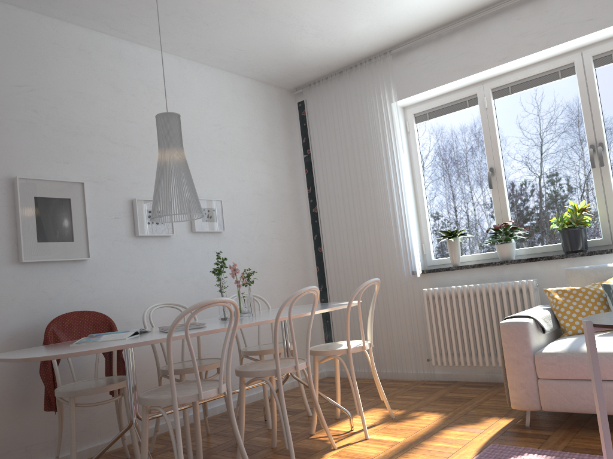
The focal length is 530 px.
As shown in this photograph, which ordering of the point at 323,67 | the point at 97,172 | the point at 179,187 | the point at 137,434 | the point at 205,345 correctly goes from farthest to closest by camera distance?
the point at 323,67 → the point at 205,345 → the point at 97,172 → the point at 179,187 → the point at 137,434

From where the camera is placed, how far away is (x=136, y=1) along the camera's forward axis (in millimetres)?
3501

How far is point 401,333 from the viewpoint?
462cm

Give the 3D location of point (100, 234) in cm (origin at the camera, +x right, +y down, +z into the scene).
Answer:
(-141, -3, 363)

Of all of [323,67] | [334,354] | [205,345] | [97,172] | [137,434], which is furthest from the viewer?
[323,67]

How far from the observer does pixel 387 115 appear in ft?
15.4

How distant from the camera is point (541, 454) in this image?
2507 millimetres

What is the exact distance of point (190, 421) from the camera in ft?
12.9

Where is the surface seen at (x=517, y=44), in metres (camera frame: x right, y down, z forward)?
(1.61, -1.48, 4.04)

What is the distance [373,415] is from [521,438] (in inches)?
41.2

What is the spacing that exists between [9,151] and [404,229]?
3.03 m

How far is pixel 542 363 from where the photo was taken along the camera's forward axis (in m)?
2.85

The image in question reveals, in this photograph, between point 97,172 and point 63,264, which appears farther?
point 97,172

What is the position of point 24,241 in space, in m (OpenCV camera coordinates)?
(-1.70, 0.01, 3.20)

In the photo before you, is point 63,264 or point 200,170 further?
point 200,170

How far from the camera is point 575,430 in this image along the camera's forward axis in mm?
2831

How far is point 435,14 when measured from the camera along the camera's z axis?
4141 mm

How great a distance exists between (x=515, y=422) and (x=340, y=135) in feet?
9.64

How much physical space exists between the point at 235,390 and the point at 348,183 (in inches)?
96.9

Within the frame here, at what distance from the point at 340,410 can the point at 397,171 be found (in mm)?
2099

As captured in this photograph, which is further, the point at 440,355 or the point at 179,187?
the point at 440,355

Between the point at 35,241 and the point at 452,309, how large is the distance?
119 inches

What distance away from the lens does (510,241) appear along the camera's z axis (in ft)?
14.1
